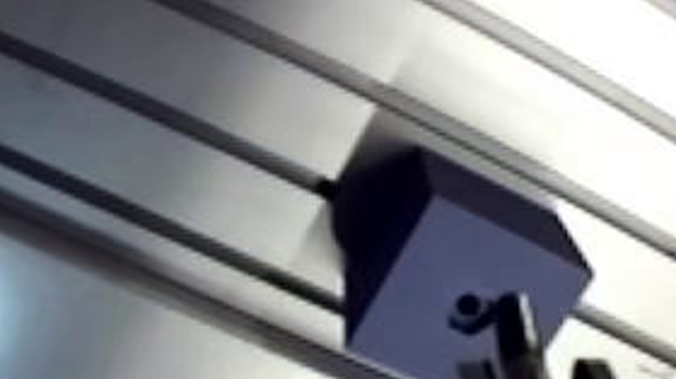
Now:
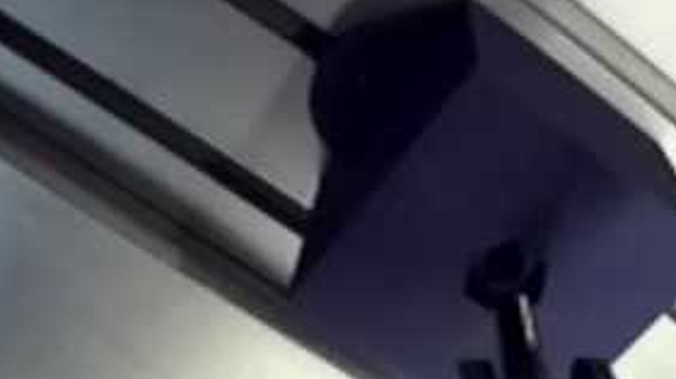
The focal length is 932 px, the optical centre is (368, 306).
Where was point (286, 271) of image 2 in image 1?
[337, 340]
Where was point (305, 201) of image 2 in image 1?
[338, 291]
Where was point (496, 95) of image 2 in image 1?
[447, 212]
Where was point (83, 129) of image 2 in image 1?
[182, 266]
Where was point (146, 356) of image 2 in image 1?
out of view
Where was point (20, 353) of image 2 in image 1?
out of view
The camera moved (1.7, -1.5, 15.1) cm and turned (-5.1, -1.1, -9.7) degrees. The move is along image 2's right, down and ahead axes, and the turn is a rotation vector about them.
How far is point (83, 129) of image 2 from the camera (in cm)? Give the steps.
Match in image 1: (182, 266)
Lens distortion: too large to triangulate
Depth by eye ~ 27.5 cm
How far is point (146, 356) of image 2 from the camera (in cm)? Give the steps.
Match in image 1: out of view, so can't triangulate
Depth by eye ~ 30.2 cm
